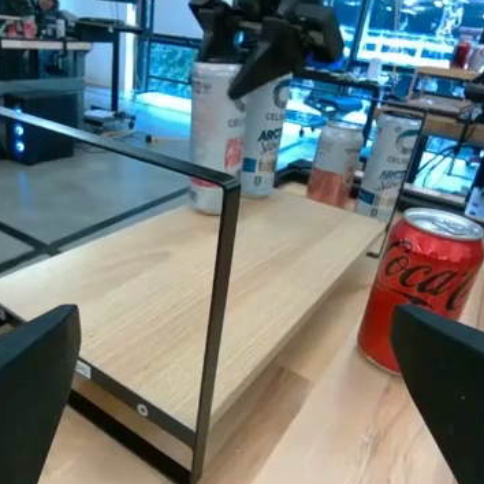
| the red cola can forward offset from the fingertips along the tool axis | 8 inches. |
